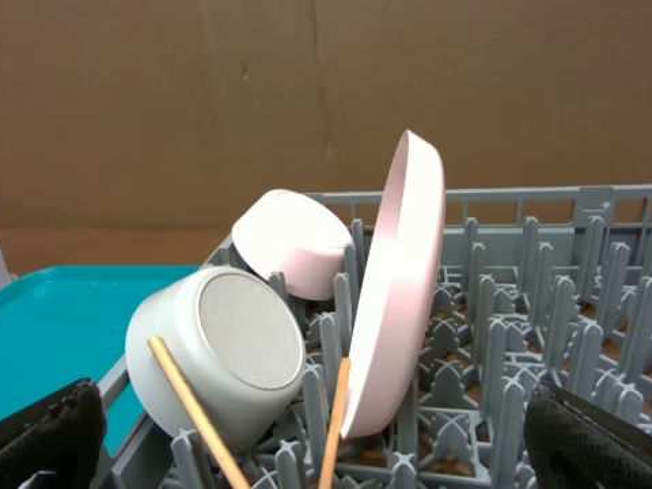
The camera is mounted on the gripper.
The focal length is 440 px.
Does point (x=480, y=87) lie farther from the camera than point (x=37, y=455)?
yep
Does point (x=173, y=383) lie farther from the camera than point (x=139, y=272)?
nope
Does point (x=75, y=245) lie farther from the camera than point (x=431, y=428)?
yep
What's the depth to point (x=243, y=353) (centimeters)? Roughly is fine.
26
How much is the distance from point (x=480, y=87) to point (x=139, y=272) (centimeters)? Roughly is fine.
48
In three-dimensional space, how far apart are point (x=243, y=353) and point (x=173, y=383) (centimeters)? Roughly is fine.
5
